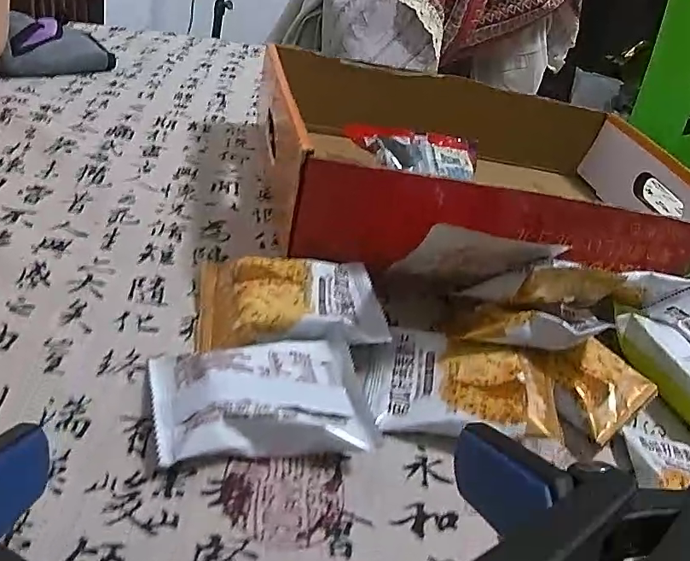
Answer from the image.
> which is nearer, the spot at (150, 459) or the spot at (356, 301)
spot at (150, 459)
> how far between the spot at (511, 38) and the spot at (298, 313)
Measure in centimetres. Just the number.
120.8
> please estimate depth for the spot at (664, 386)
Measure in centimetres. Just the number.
30.5
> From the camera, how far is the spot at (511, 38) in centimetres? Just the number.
128.6
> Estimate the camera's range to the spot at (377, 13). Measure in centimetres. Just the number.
117.0
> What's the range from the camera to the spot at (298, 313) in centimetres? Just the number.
27.4
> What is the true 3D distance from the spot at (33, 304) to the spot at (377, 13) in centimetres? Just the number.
107.1
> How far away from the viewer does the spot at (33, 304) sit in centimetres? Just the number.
26.3
